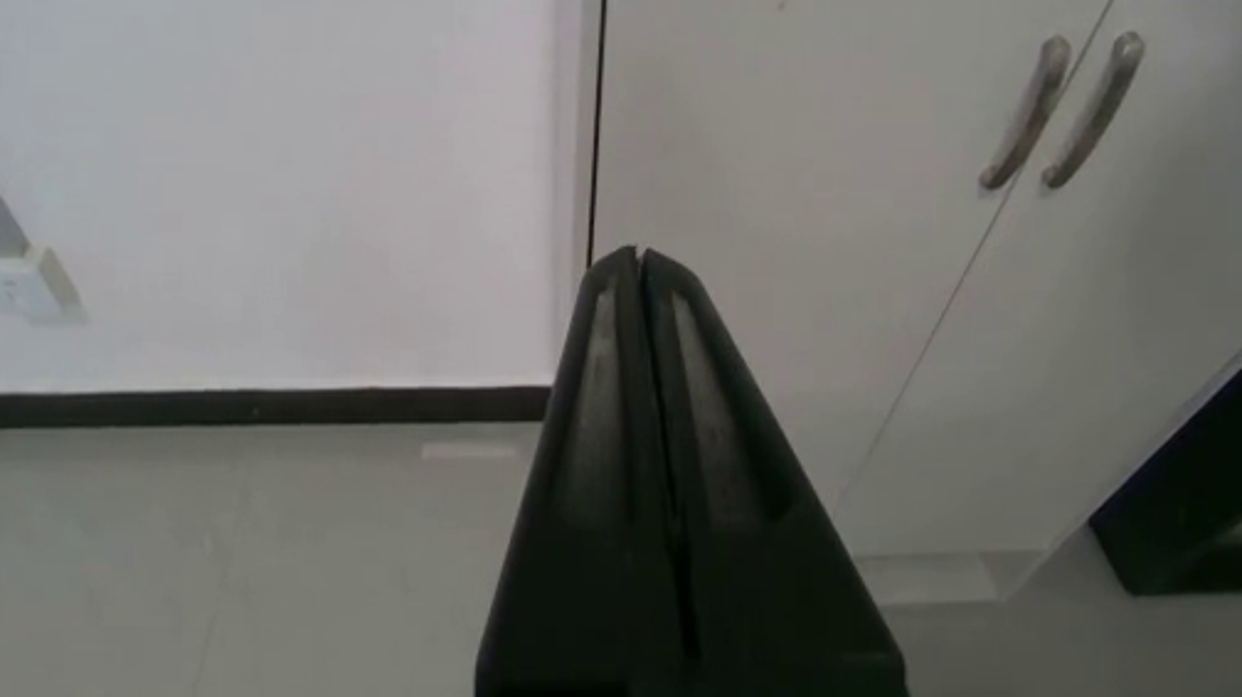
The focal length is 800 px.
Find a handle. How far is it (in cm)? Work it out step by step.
Location: (1127, 45)
Edges: (1055, 188), (1139, 34)
Size in pixels = √((1139 - 1055)² + (188 - 34)²) = 175 px
True size ≈ 8.5 cm
Distance from the camera = focal length · true size / size in pixels = 800 · 8.5 / 175 = 38.9 cm
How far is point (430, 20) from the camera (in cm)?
61.8
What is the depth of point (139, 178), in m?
0.707
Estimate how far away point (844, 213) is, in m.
0.438
